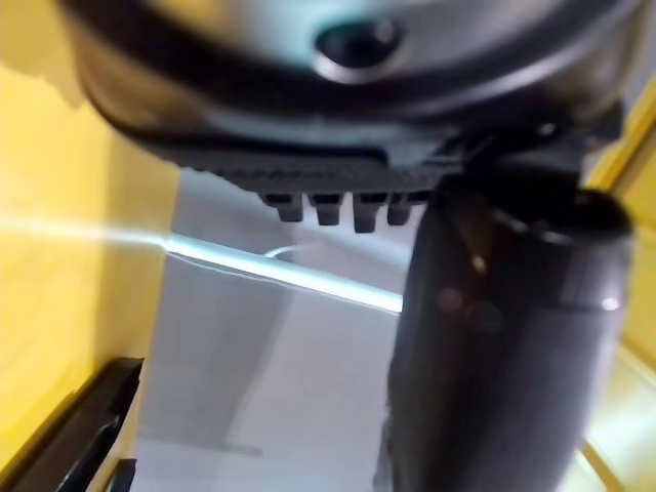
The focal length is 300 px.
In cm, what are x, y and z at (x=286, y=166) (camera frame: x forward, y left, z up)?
(6.2, 1.1, 2.0)

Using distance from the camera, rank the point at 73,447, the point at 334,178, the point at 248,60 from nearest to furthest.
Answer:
the point at 248,60
the point at 334,178
the point at 73,447

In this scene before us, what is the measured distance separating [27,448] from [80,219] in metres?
0.194

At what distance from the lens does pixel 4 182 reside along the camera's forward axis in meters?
0.167

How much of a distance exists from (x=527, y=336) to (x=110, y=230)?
1.197 ft

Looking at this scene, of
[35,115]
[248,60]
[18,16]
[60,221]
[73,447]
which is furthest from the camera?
[73,447]

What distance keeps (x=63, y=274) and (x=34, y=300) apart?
3.5 centimetres

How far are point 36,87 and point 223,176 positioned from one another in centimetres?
19.6

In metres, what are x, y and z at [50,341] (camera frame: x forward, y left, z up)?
(0.247, 0.237, -0.063)

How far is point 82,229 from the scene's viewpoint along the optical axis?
0.845 ft

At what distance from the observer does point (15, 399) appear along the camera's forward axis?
0.221 metres

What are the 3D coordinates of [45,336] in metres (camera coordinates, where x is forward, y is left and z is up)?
(0.240, 0.234, -0.057)

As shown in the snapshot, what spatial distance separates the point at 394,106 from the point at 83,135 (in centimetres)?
27.8

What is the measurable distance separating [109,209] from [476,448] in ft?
1.157

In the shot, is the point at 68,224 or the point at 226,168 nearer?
the point at 226,168

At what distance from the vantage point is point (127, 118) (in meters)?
0.053

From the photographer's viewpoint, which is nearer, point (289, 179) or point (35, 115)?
point (289, 179)

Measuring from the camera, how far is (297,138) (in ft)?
0.173

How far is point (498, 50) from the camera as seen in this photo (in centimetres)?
4.2

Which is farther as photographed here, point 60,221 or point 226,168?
point 60,221

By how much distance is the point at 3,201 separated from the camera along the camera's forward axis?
6.66 inches

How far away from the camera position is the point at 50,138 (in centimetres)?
19.3

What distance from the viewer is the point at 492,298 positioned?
4.8 cm
